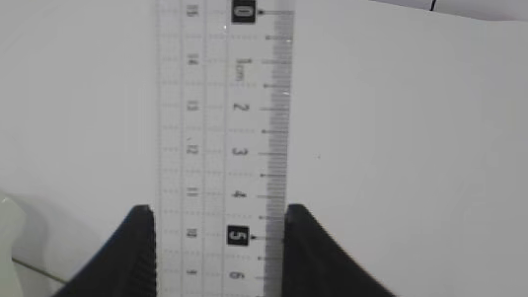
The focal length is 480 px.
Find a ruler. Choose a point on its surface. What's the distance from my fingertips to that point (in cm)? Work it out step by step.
Where the fingertips would meet: pixel (215, 219), depth ≈ 12.1 cm
Ruler: pixel (223, 37), depth ≈ 10.7 cm
Ahead = object depth − fingertip depth = 10.7 − 12.1 = -1.4 cm
Right of the fingertips ≈ 0.2 cm
Down from the fingertips ≈ -4.3 cm
Distance = √(ahead² + right² + down²) = √((-1.4)² + 0.2² + (-4.3)²) = 4.5 cm
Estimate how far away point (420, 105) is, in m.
0.497
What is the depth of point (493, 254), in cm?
34.4
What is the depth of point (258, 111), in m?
0.108
